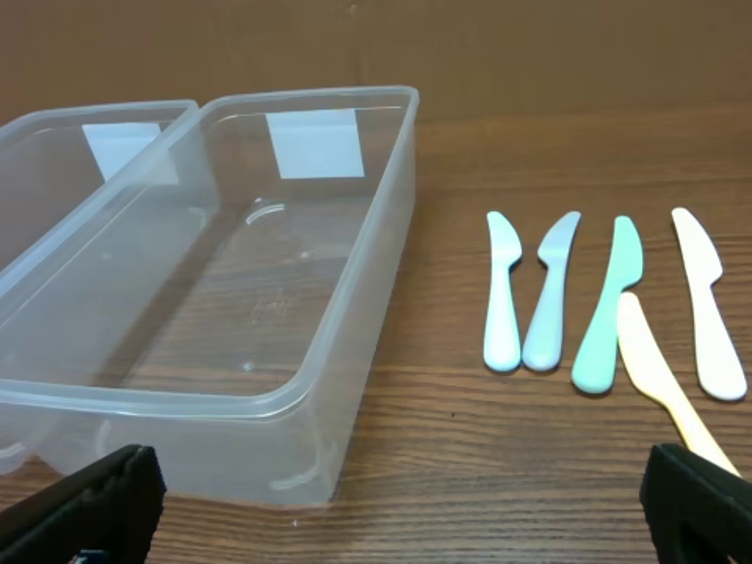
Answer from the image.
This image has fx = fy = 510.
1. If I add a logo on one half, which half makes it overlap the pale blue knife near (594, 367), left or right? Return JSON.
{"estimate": "right"}
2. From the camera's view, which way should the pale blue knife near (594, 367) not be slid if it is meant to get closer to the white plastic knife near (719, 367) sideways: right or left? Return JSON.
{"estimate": "left"}
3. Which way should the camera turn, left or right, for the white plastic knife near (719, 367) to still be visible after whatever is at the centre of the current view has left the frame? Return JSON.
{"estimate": "right"}
